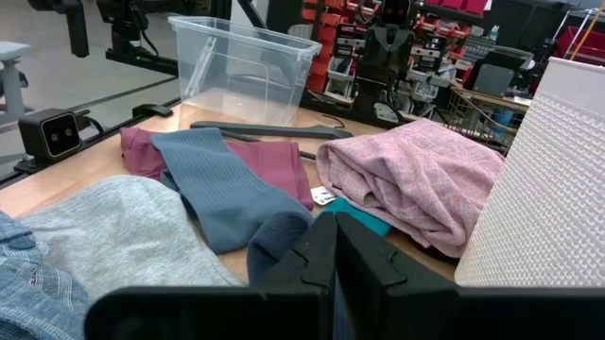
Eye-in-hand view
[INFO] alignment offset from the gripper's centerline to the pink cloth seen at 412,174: Right: 111 millimeters, down: 65 millimeters
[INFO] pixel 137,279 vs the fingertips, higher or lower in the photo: Lower
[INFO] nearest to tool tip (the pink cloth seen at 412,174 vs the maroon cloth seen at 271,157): The pink cloth
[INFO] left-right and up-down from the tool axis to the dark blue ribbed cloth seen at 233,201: Left: 83 millimeters, down: 82 millimeters
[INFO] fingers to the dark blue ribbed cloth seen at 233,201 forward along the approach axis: 188 millimeters
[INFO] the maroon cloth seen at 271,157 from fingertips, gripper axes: Left: 58 millimeters, down: 77 millimeters, forward: 323 millimeters
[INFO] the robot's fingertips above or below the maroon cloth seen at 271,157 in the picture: Below
